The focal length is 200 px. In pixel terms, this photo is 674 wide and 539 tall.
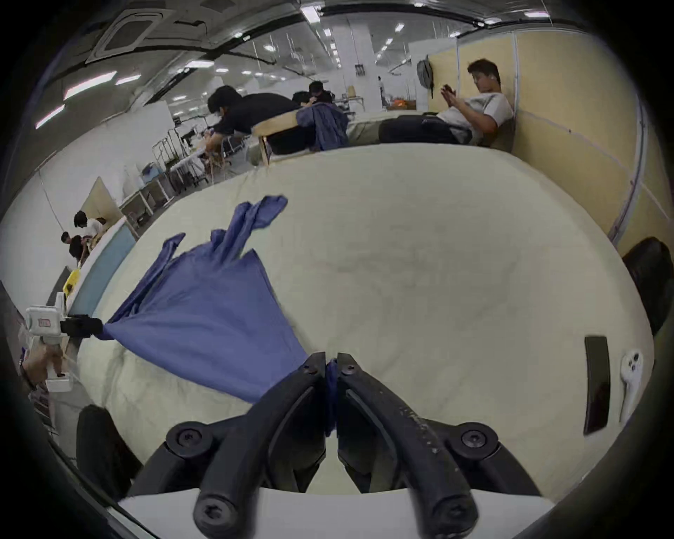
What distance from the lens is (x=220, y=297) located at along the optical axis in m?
0.319

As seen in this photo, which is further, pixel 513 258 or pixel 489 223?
pixel 489 223

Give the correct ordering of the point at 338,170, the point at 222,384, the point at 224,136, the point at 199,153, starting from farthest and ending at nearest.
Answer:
1. the point at 199,153
2. the point at 224,136
3. the point at 338,170
4. the point at 222,384

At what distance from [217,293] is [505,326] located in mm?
462

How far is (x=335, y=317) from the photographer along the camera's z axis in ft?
0.842

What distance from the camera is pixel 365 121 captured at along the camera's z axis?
1438 millimetres

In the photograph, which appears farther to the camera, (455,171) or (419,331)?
(455,171)

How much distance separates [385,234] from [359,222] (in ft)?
0.218

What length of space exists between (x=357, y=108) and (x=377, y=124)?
277.5cm

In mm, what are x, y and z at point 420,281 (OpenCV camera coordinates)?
(118, 16, 267)

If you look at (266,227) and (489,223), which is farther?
(266,227)

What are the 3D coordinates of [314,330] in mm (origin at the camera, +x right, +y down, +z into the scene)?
(-29, 78, 248)

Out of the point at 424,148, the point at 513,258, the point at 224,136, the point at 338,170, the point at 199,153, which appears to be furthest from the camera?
the point at 199,153

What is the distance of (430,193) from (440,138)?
3.059ft

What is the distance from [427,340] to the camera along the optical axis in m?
0.210

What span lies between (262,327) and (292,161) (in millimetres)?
786

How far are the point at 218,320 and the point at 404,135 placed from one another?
1.355 m

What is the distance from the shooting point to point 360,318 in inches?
9.77

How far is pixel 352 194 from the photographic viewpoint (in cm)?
46.9

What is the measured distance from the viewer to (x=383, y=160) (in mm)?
620

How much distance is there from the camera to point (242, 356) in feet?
0.781

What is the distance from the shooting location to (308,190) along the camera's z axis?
0.538m

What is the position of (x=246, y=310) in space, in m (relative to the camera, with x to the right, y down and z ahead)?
(-0.144, 0.064, 0.290)
